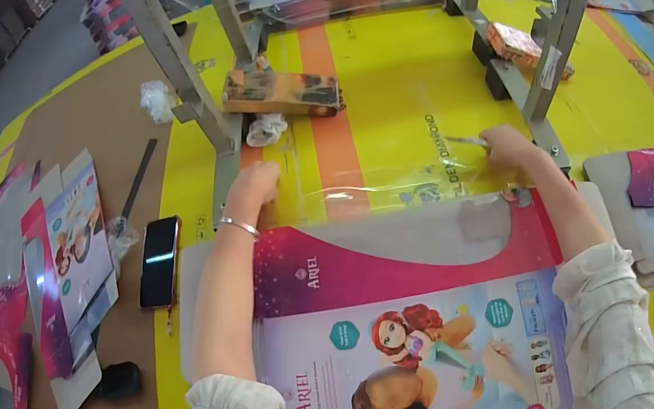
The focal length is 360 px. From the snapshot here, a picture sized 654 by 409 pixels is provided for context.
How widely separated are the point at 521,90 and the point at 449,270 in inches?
14.19

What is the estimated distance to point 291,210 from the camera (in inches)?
22.03

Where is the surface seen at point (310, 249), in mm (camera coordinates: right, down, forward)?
(-22, 59, 461)

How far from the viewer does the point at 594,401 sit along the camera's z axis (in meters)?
0.206

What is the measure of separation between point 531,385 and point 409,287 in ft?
0.646

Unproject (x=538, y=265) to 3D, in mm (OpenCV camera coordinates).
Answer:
(266, 73, 387)

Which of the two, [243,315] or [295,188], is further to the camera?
[295,188]

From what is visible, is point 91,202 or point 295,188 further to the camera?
point 91,202

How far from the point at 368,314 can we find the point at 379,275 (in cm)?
4.9

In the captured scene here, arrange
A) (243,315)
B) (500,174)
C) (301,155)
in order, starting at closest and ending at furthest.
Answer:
(243,315), (500,174), (301,155)

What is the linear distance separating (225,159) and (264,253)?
19.5 centimetres

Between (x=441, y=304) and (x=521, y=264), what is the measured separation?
116 millimetres

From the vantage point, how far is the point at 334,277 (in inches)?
17.22

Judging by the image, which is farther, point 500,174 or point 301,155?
point 301,155

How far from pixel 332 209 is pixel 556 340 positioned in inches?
14.73

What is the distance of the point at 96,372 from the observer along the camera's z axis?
17.71 inches

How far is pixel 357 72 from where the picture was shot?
0.704m

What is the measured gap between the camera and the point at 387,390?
358 millimetres

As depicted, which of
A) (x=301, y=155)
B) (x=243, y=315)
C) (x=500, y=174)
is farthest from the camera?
(x=301, y=155)

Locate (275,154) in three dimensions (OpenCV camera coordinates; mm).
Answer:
(-92, -90, 632)

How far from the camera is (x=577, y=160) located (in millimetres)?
542

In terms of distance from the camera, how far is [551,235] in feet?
1.323

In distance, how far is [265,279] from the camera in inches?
17.75
